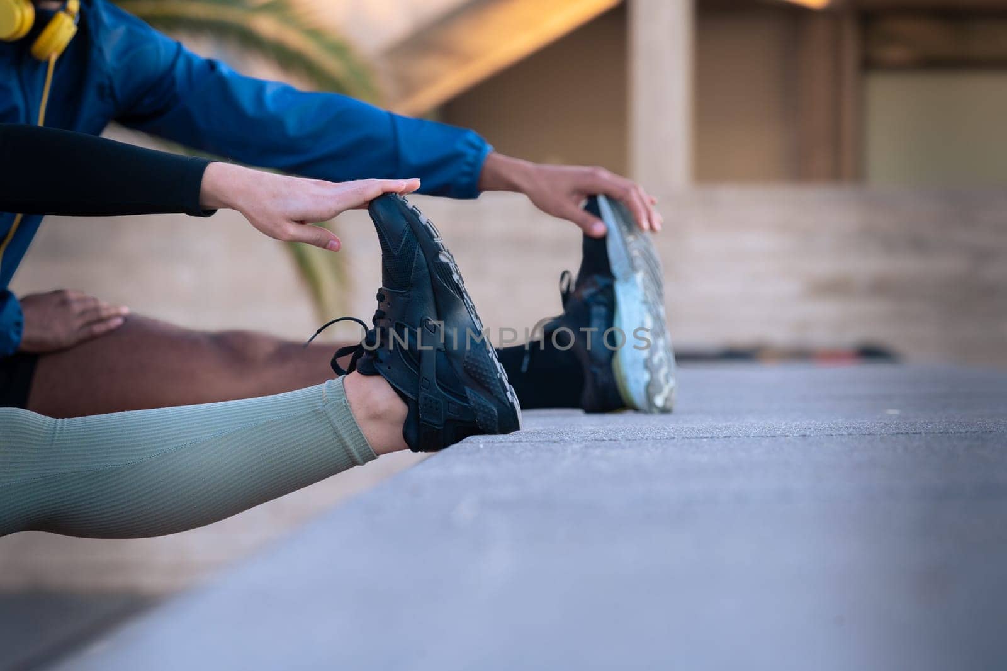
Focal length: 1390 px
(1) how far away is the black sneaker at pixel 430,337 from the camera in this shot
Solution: Maybe 1.32 m.
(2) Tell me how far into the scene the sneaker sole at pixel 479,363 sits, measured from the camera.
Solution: Close to 1.32 m.
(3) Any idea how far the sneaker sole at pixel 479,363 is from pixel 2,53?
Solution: Close to 0.66 m.
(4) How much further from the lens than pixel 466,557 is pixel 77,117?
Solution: It's 0.77 m deeper.
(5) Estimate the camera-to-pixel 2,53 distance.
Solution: I'd say 1.53 m.
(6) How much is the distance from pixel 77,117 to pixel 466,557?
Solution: Estimated: 1.00 m.
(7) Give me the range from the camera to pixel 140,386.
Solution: 1.66 m.
